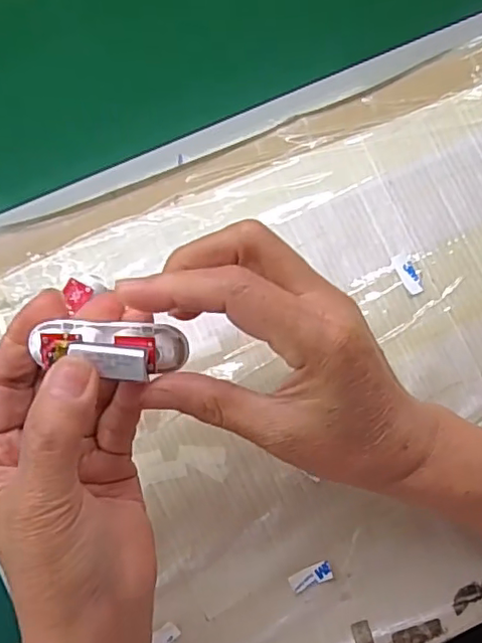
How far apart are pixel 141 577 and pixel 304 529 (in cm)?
9.9

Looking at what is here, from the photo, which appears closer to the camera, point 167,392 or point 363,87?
point 167,392

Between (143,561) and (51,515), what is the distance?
0.060 metres

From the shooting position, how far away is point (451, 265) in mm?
350

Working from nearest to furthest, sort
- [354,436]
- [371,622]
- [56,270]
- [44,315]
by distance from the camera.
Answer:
[354,436], [44,315], [371,622], [56,270]

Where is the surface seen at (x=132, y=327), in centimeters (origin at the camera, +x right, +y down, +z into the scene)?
(-4.4, 0.4, 25.2)

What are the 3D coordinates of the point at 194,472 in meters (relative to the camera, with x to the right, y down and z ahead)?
(-0.026, 0.088, 0.328)

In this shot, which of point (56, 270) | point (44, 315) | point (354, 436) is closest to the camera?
point (354, 436)

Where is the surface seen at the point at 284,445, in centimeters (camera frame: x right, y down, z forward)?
(1.9, 5.3, 23.6)

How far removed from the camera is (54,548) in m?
0.221

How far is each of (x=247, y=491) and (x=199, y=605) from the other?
0.067 m

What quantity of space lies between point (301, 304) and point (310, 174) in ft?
0.570

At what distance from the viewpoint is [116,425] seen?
0.871 feet

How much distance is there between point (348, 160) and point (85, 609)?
11.52 inches

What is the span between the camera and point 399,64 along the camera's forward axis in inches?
15.52

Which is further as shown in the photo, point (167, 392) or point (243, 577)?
point (243, 577)

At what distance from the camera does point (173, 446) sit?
0.334 metres

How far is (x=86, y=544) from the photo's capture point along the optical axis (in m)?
0.227

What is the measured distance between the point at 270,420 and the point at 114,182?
20.8 cm

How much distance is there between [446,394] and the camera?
0.327 meters

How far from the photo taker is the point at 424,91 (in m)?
0.385

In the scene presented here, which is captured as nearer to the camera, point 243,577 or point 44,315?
point 44,315

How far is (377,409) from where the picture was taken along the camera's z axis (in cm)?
23.4
